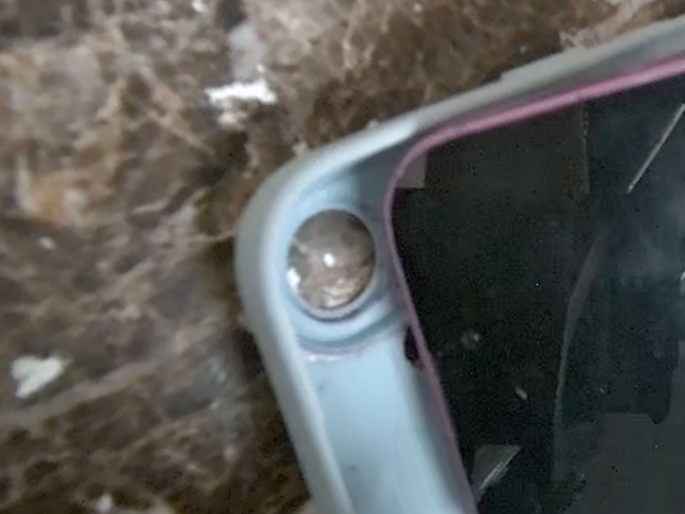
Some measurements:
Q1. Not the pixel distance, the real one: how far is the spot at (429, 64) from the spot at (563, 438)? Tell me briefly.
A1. 5.7 cm or so.

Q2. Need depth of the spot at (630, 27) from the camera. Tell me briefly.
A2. Somewhere near 12.7 cm.

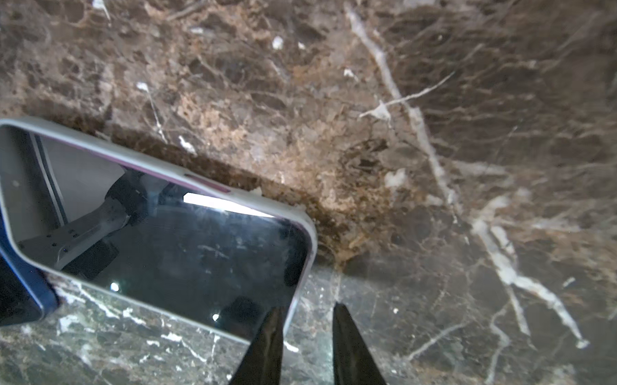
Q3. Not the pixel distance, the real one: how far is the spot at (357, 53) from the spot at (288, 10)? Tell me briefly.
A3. 2.9 cm or so.

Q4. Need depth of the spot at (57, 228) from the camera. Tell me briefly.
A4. Somewhere near 11.4 cm.

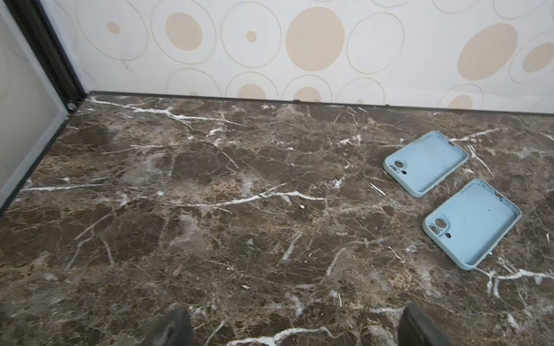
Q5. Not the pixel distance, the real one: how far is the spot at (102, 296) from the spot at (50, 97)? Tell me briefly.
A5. 38.0 cm or so.

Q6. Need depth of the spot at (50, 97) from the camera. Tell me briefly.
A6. Somewhere near 49.9 cm.

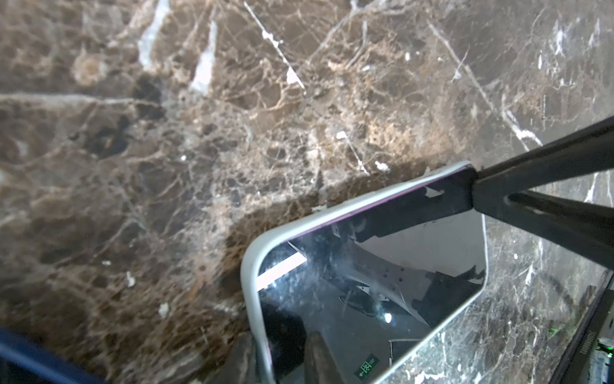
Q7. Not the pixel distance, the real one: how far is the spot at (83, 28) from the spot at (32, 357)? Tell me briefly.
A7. 7.9 cm or so.

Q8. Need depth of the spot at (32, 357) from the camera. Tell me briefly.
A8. Somewhere near 5.6 cm.

